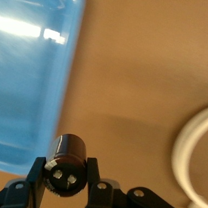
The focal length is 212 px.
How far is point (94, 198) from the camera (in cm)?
10.4
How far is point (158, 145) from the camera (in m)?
0.300
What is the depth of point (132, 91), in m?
0.283
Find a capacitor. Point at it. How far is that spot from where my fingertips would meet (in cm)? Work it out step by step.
Where the fingertips would meet: at (65, 177), depth ≈ 16.4 cm
Capacitor: at (66, 152), depth ≈ 14.2 cm
Forward = object depth - fingertip depth = 14.2 - 16.4 = -2.2 cm
Right of the fingertips ≈ 0.2 cm
Down from the fingertips ≈ -2.5 cm
Straight-line distance = √(forward² + right² + down²) = √((-2.2)² + 0.2² + (-2.5)²) = 3.3 cm
